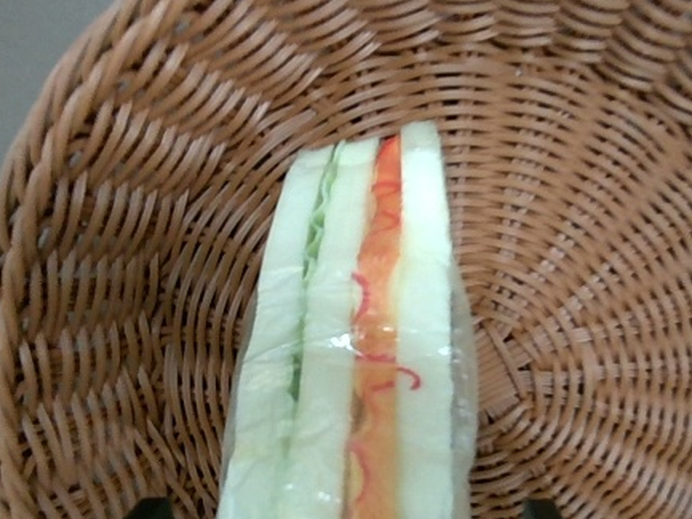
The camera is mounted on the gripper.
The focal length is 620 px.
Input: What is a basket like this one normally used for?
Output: Holding or carrying things
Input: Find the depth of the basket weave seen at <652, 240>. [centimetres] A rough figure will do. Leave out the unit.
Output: 20
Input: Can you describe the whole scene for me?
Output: A sandwich in clear plastic wrapping lies in a brown woven basket. It has pale bread-like layers with a green ruffled layer and an orange-red layer between them. A bit of plain gray surface shows beyond the basket's rim at the upper left.
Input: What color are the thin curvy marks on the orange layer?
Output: Red or pinkish-red
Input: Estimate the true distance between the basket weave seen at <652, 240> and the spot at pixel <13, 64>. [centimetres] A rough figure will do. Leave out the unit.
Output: 23
